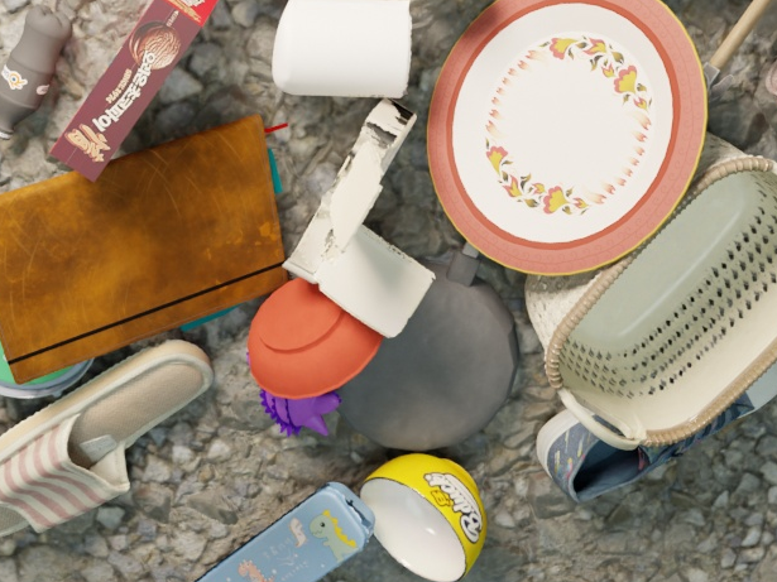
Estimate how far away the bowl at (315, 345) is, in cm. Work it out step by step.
Edges: (263, 301), (358, 374)
Actual size ≈ 9.6 cm
Size in the image = √((358 − 263)² + (374 − 301)²) = 120 px
Focal length ≈ 1160 px
Distance from the camera = focal length × actual size / size in the image = 1160 × 9.6 / 120 = 92.8 cm
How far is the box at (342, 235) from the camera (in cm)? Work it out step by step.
Edges: (416, 115), (319, 288)
Actual size ≈ 15.1 cm
Size in the image = √((416 − 319)² + (288 − 115)²) = 198 px
Distance from the camera = focal length × actual size / size in the image = 1160 × 15.1 / 198 = 88.5 cm
